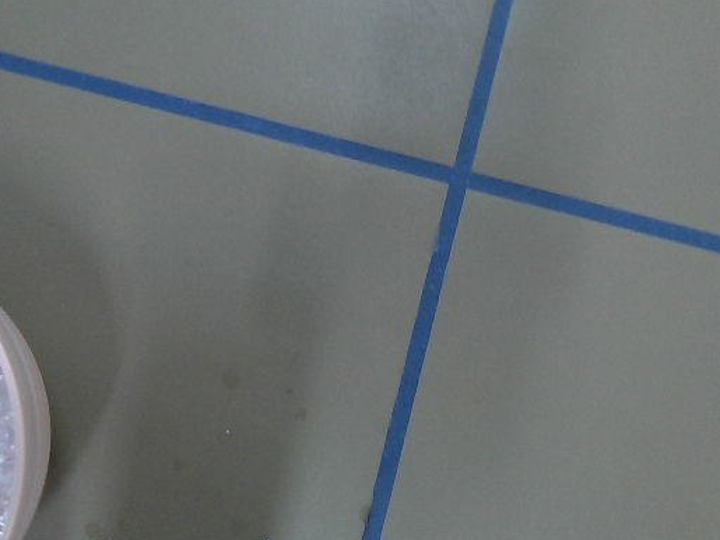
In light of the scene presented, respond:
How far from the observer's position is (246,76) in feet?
1.218

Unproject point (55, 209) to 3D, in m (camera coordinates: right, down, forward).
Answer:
(-0.170, -0.034, 0.360)

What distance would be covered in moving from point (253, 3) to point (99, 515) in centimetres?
29.8

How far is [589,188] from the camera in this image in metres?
0.370

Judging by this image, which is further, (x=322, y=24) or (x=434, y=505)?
(x=322, y=24)

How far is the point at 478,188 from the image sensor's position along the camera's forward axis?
0.368 meters

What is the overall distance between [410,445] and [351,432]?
1.29 inches

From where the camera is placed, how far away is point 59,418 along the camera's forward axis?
1.138 ft

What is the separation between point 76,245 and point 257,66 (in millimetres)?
144

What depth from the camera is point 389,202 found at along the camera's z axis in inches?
14.39

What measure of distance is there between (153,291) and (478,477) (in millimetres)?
206

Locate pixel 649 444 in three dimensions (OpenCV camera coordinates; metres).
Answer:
(0.158, 0.095, 0.355)

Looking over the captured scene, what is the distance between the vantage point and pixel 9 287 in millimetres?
354

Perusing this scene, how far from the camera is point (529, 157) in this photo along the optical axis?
0.371 metres

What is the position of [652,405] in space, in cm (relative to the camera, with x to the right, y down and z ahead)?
(16.1, 7.4, 35.7)

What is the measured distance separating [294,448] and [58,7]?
0.285 m

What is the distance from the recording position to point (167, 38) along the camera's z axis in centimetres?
37.2

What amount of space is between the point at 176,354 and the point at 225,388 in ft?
0.107

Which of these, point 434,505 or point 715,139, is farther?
point 715,139

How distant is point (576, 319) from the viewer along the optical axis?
0.361m
